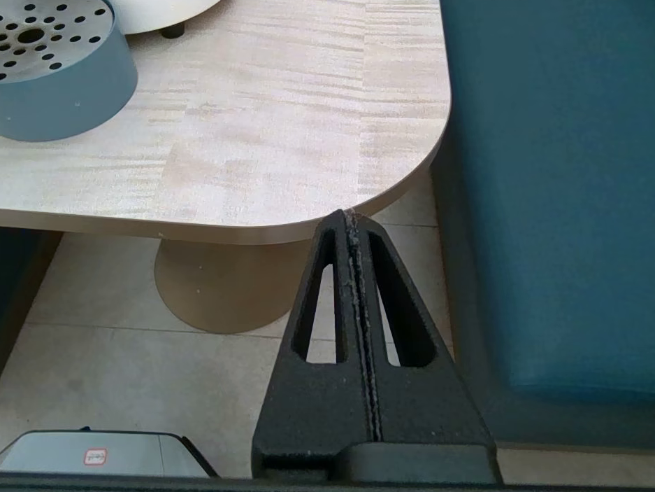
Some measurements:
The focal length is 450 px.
Point <414, 62> sits 35 cm from the camera.
In camera coordinates, point <519, 300> has a depth of 63 cm.
Looking through the camera, point <628, 462> is about 86 cm away.
Relative to the camera, point <1, 317> sits at a depth of 89 cm.
The direct distance between point <217, 173> and point <519, 300> works out to 49 cm.
